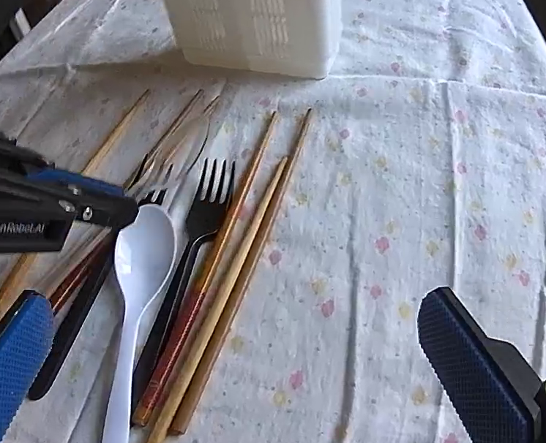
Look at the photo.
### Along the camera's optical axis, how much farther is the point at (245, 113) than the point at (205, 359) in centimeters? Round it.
10 cm

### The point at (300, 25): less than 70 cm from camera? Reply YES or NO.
YES

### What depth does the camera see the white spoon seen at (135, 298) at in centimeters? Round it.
25 cm

